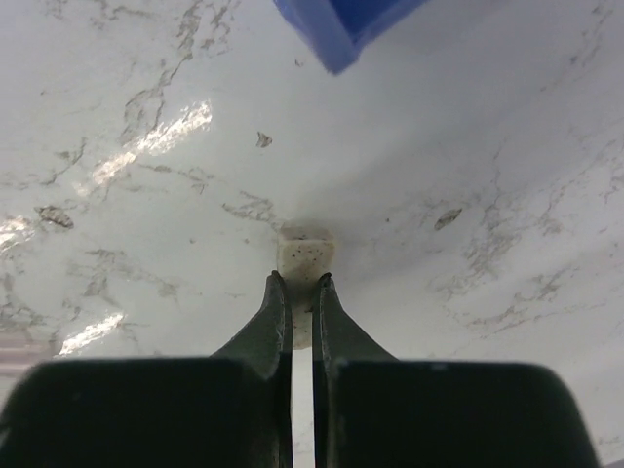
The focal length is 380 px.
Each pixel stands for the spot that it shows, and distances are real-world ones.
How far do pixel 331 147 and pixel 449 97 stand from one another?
1.73 inches

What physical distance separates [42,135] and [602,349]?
28.6 cm

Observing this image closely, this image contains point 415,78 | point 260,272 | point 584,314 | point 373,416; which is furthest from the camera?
point 584,314

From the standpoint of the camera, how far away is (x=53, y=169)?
0.130 meters

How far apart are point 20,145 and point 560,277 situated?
0.748 feet

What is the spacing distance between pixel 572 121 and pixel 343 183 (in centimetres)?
8.8

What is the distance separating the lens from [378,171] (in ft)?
0.468

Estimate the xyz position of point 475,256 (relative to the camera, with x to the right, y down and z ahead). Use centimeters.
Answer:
(7.3, 1.0, 16.9)

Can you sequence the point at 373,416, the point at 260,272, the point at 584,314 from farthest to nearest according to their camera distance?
the point at 584,314, the point at 260,272, the point at 373,416

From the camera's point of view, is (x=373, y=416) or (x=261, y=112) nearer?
(x=373, y=416)

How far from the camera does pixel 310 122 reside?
5.14 inches

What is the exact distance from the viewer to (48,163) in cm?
12.9

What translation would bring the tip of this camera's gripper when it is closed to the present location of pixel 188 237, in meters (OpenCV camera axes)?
(-0.046, -0.020, 0.000)

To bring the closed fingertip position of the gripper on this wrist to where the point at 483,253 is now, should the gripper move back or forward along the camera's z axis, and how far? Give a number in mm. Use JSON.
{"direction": "forward", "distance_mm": 19}

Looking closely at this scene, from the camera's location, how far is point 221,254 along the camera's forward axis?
0.507 feet

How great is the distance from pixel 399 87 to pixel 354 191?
4.0 cm

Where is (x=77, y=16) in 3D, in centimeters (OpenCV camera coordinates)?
(-6.7, -6.3, 10.8)

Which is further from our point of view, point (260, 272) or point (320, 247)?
point (260, 272)

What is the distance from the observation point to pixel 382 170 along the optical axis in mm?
143

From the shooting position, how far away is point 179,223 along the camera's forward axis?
146mm

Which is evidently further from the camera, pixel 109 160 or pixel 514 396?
pixel 109 160

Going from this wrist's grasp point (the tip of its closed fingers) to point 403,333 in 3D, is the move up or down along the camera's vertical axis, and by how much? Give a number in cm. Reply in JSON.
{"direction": "down", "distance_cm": 2.9}

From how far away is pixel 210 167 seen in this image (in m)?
0.135

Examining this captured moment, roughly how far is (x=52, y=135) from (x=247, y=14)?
75mm

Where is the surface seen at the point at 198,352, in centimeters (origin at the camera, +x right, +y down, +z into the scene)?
(-5.3, 5.6, 18.2)

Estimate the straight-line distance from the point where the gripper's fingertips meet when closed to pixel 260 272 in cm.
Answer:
2.3

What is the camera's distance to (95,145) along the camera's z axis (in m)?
0.127
